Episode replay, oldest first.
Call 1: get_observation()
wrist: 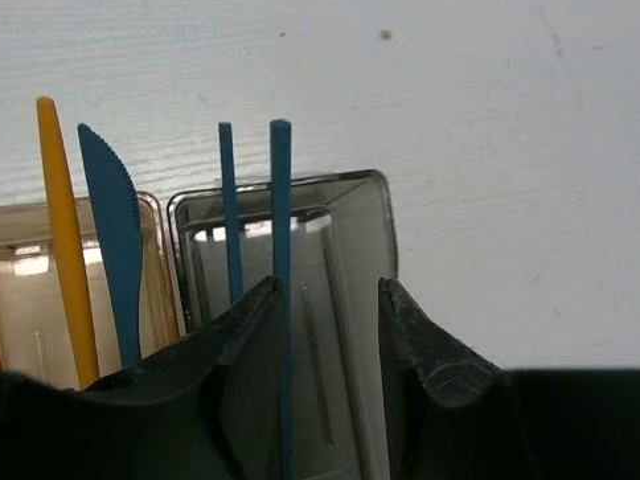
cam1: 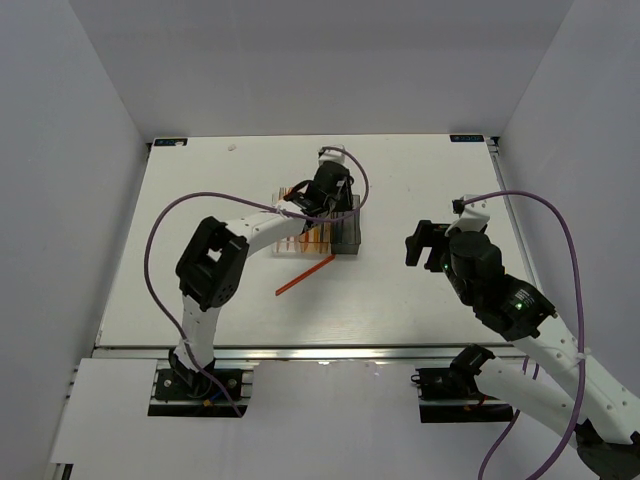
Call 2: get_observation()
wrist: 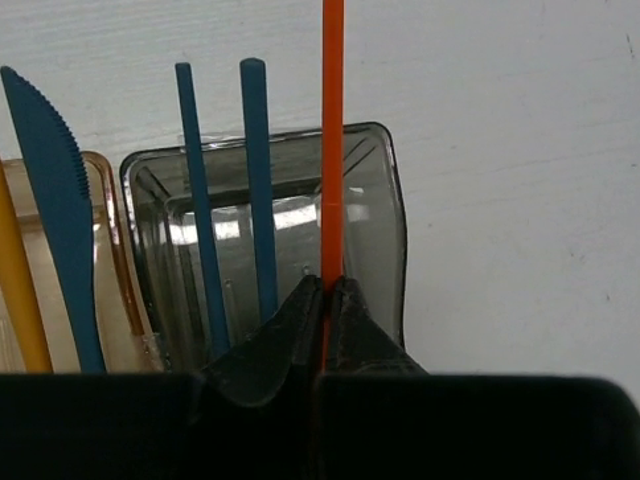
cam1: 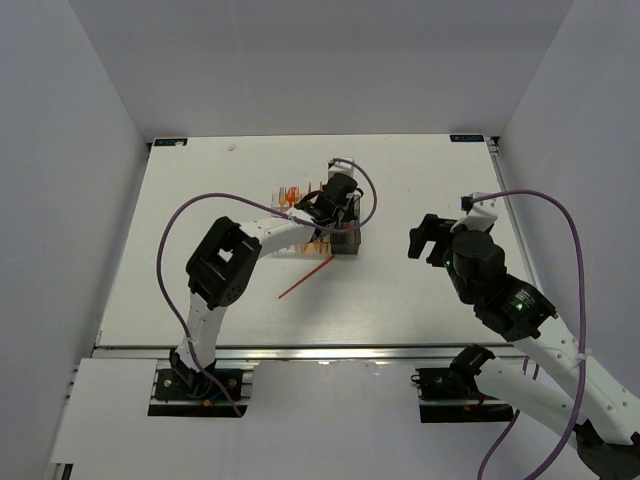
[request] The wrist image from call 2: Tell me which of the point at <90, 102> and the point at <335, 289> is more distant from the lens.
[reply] The point at <90, 102>
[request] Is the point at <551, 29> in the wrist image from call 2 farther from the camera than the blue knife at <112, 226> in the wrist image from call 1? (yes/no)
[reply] Yes
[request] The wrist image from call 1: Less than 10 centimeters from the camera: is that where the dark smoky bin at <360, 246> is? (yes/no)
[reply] No
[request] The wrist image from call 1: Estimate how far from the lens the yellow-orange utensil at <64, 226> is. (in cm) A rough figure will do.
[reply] 16 centimeters
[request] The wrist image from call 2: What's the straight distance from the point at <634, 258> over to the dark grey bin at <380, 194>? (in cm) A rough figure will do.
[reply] 15 centimeters
